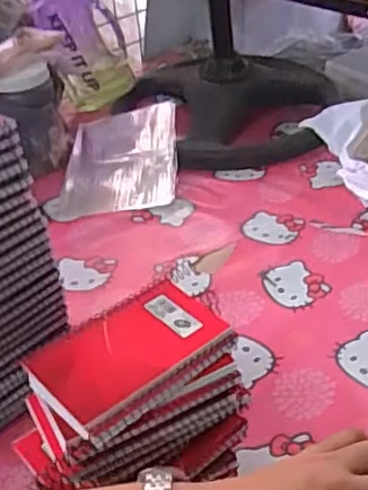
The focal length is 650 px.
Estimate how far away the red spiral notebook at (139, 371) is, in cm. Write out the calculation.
Edge pixels: (51, 410), (206, 305)
Real size ≈ 13.8 cm
Size in the image = √((206 − 51)² + (410 − 305)²) = 187 px
Depth = focal length × real size / size in the image = 650 × 13.8 / 187 = 48.0 cm
